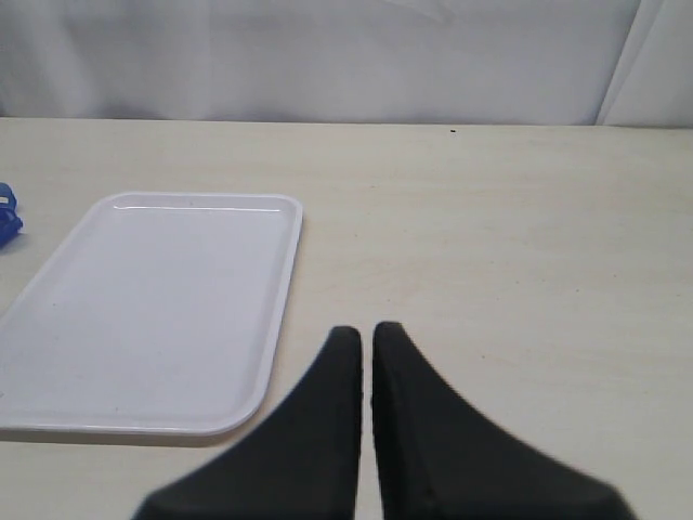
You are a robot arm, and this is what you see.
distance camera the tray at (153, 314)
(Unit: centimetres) Roughly 40.3 centimetres from the viewpoint.
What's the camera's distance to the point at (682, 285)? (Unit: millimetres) The depth is 430 millimetres.
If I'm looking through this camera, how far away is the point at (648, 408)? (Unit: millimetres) About 336 millimetres.
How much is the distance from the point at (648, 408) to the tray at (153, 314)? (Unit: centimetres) That's roughly 34.3 centimetres.
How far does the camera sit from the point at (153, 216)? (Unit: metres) Roughly 0.512 metres.
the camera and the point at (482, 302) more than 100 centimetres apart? no
